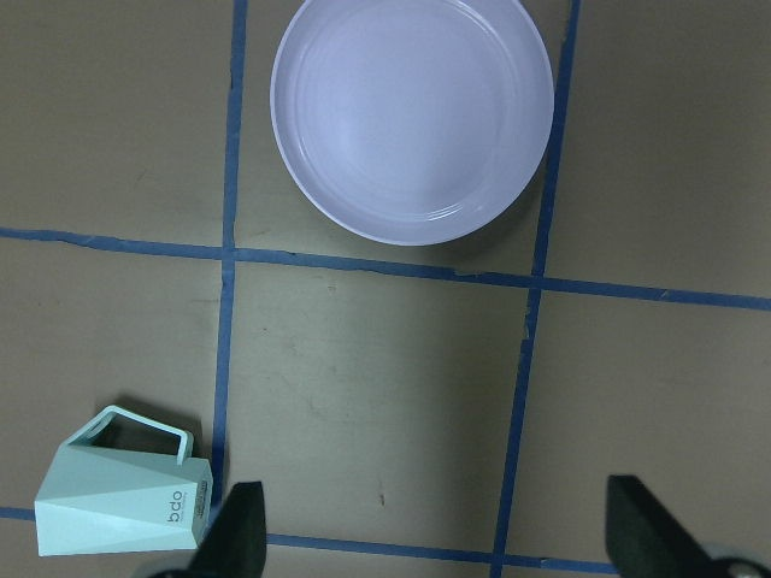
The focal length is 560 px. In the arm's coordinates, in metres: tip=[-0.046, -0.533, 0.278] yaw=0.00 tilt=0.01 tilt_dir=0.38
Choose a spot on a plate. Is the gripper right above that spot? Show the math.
Plate: at (413, 105)
Going straight down, the gripper lands at: (403, 324)
Offset right in the image: about 0.010 m
Offset up in the image: about 0.167 m
Image right, in the arm's axes = (cos(yaw), sin(yaw)) = (cos(0.00), sin(0.00)) = (1.000, 0.000)
Image up, in the arm's axes = (-sin(yaw), cos(yaw)) = (0.000, 1.000)
Move = offset right * image right + offset up * image up = 0.010 * (1.000, 0.000) + 0.167 * (0.000, 1.000) = (0.010, 0.167) m
New position = tip + move = (-0.046, -0.533) + (0.010, 0.167) = (-0.036, -0.366) m
Length of the move = sqrt(0.010^2 + 0.167^2) = 0.167 m
Lined up (within 0.02 m)? 0.167 >= 0.02, so no
